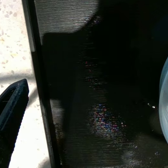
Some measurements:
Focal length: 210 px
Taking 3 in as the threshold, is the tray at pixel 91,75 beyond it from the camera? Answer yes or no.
Yes.

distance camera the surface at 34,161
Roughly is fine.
23 cm.

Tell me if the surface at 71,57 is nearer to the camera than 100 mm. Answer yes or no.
No.

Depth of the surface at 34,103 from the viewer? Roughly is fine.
20 cm.

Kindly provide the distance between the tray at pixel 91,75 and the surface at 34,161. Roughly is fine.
12 cm.

